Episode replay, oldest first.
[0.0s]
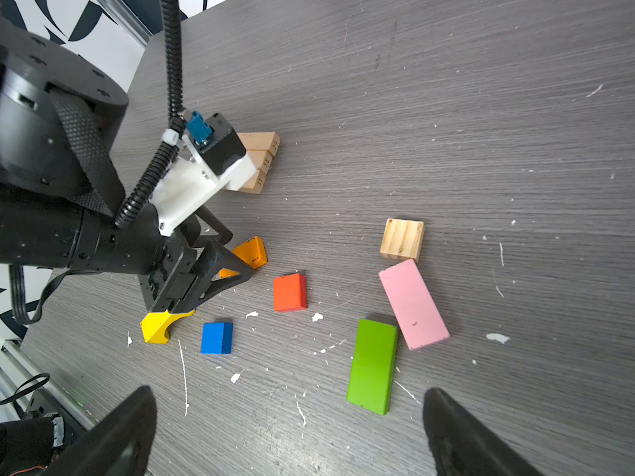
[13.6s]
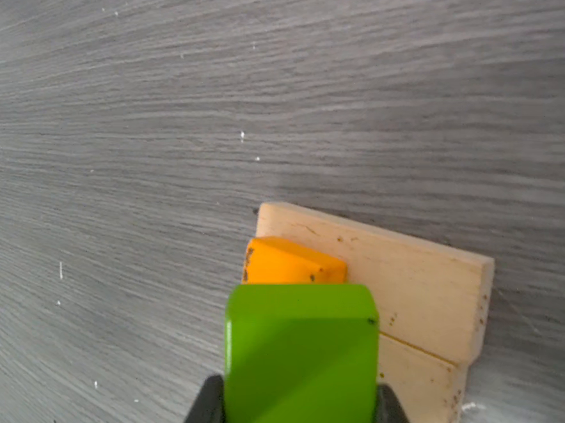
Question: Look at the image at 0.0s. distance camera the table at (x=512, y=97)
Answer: approx. 0.255 m

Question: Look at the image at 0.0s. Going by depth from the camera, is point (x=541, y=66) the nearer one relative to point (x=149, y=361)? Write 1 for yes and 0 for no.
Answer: 1

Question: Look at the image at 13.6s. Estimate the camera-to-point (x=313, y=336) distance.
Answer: approx. 0.083 m

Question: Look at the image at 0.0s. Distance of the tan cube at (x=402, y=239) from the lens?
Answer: approx. 0.238 m

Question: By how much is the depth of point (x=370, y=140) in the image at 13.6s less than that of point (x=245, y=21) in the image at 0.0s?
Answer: 0.354 m

